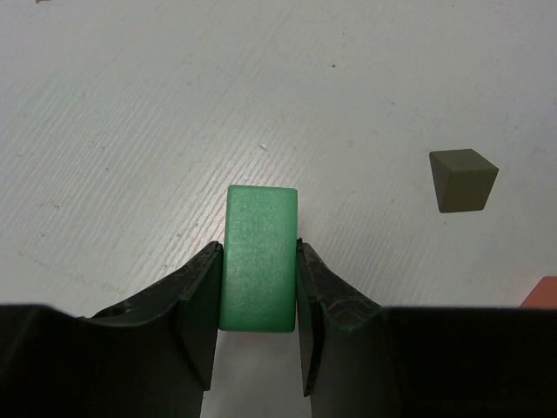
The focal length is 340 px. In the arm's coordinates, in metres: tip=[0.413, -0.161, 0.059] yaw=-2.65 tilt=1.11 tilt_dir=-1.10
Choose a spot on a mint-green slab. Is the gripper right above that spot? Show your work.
Mint-green slab: at (259, 257)
Going straight down, the gripper lands at: (259, 250)
Offset right in the picture ≈ -0.001 m
Offset up in the picture ≈ -0.003 m
Picture right, in the arm's axes = (cos(yaw), sin(yaw)) = (cos(-2.65), sin(-2.65)) = (-0.882, -0.472)
Picture up, in the arm's axes = (-sin(yaw), cos(yaw)) = (0.472, -0.882)
Move = offset right × picture right + offset up × picture up = -0.001 × (-0.882, -0.472) + (-0.003) × (0.472, -0.882) = (-0.001, 0.003) m
Goal = tip + move = (0.413, -0.161) + (-0.001, 0.003) = (0.412, -0.158) m
Length of the move = √((-0.001)² + 0.003²) = 0.003 m
Lined up (within 0.02 m)? 0.003 < 0.02, so yes
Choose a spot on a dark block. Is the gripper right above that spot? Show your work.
Dark block: at (462, 179)
Going straight down, the gripper lands at: (259, 250)
Offset right in the picture ≈ 0.116 m
Offset up in the picture ≈ 0.046 m
Picture right, in the arm's axes = (cos(yaw), sin(yaw)) = (cos(-2.65), sin(-2.65)) = (-0.882, -0.472)
Picture up, in the arm's axes = (-sin(yaw), cos(yaw)) = (0.472, -0.882)
Move = offset right × picture right + offset up × picture up = 0.116 × (-0.882, -0.472) + 0.046 × (0.472, -0.882) = (-0.081, -0.095) m
Goal = tip + move = (0.413, -0.161) + (-0.081, -0.095) = (0.332, -0.256) m
Length of the move = √((-0.081)² + (-0.095)²) = 0.125 m
Lined up (within 0.02 m)? 0.125 ≥ 0.02, so no
